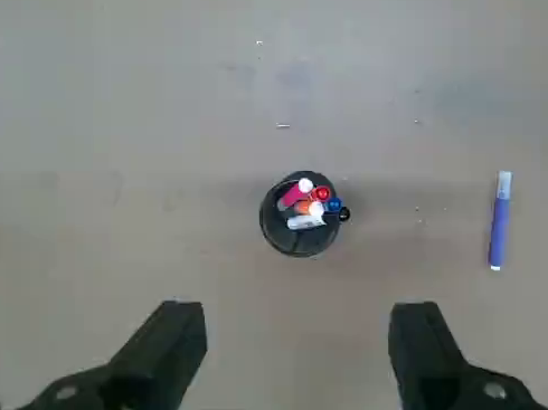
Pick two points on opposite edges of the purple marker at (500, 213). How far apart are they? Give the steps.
True size ≈ 13.4 cm
Opposite edges: (495, 270), (505, 171)
Size in pixels = √((505 − 495)² + (270 − 171)²) = 100 px
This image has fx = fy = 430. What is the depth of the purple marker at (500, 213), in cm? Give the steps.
Distance = focal length × true size ÷ size in pixels = 430 × 13.4 ÷ 100 = 57.6 cm
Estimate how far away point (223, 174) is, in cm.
57.0
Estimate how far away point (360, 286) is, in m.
0.59
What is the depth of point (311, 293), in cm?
59.2
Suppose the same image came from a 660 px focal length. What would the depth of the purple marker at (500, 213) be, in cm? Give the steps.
Distance = focal length × true size ÷ size in pixels = 660 × 13.4 ÷ 100 = 88.4 cm
